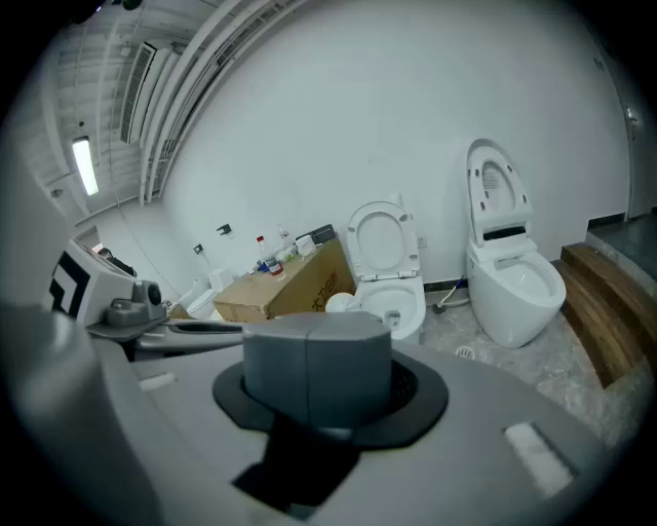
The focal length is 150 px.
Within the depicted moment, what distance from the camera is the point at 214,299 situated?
76.6cm

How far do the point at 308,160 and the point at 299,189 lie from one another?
226 millimetres

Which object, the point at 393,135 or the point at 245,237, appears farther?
the point at 245,237

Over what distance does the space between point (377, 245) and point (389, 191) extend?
39.7 cm

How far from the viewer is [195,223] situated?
1903 millimetres

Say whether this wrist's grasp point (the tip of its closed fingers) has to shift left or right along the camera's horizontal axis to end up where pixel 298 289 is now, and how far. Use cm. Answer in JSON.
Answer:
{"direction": "left", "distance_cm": 14.5}

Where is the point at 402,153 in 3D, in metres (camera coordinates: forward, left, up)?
(0.764, -0.428, 0.638)

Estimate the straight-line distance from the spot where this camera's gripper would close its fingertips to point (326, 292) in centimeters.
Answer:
82.9

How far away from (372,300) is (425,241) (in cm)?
55.5

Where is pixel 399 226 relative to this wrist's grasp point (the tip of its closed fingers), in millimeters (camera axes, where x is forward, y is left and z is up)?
(587, -336, 217)

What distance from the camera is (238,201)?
1.40 m

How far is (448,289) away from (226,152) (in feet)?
7.62

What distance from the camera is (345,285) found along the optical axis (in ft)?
3.83

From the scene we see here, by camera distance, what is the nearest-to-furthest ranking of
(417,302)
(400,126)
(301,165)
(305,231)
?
(417,302), (400,126), (301,165), (305,231)

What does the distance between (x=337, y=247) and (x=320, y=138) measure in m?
0.77

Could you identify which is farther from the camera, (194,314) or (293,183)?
(194,314)

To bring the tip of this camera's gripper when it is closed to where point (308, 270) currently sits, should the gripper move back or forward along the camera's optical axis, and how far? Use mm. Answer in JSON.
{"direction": "forward", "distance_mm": 686}

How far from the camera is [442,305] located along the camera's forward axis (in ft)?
2.96

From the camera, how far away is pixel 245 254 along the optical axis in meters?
1.74

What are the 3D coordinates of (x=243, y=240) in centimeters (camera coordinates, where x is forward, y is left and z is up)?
(164.4, 100.6, 23.0)

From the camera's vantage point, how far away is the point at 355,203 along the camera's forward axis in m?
1.02

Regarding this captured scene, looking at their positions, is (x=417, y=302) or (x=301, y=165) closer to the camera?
(x=417, y=302)

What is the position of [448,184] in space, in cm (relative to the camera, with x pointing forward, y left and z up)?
(74.4, -70.4, 46.0)

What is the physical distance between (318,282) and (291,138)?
103.7cm

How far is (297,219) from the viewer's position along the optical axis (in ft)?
4.09

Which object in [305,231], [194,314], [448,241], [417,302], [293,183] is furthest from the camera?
[194,314]

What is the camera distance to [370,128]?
2.484 feet
